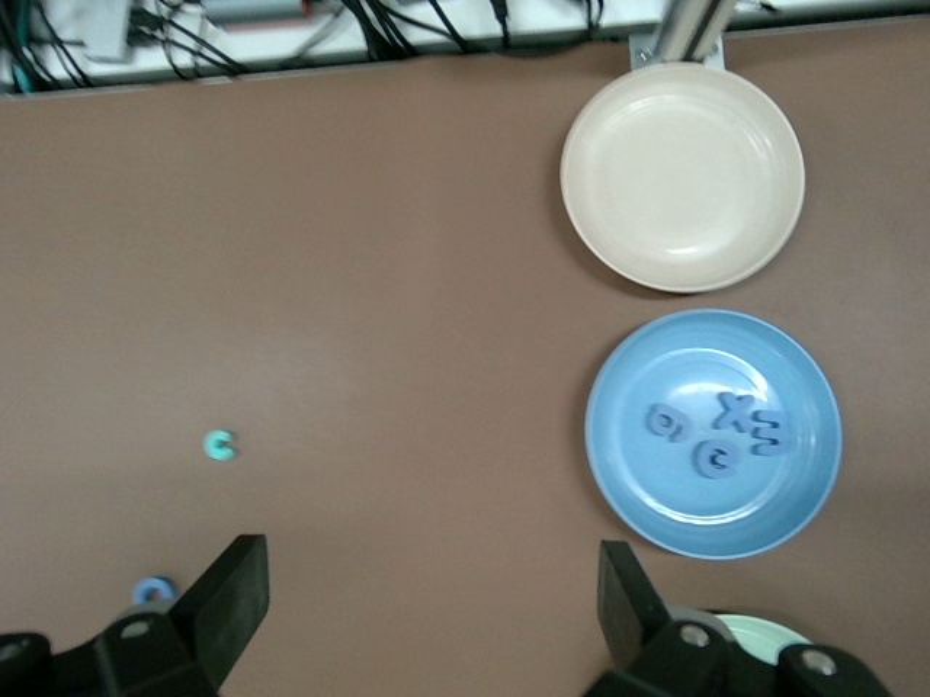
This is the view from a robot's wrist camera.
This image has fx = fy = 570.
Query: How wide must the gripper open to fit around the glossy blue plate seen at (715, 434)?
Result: 19.6 cm
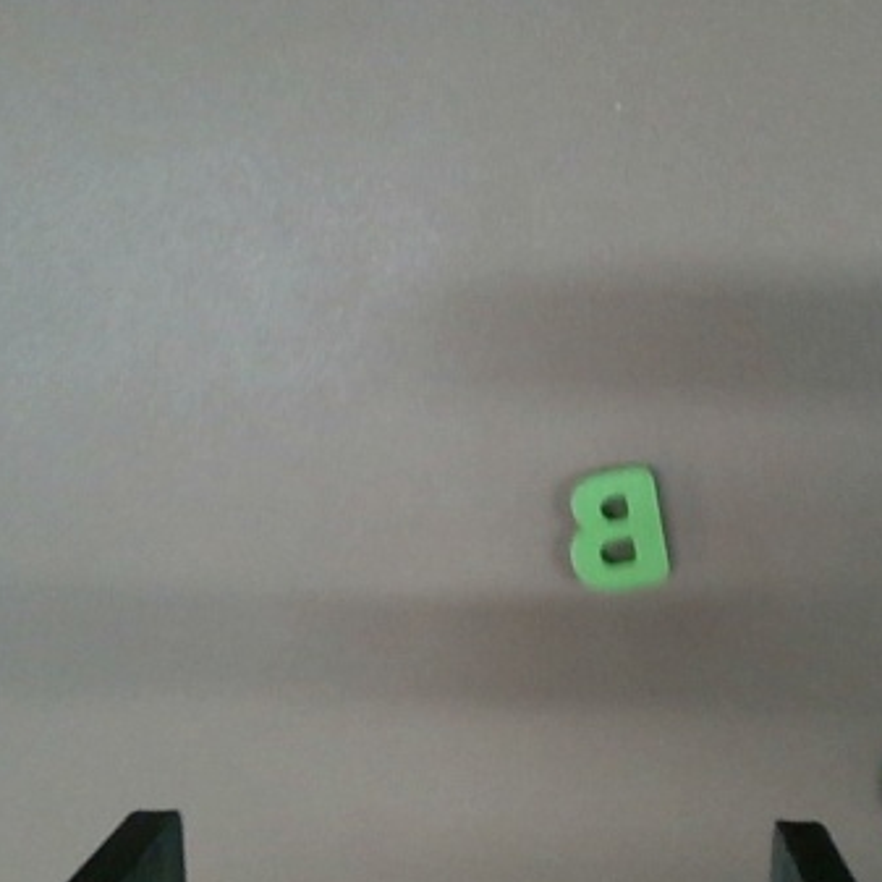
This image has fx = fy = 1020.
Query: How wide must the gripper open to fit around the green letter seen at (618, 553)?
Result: 2.4 cm
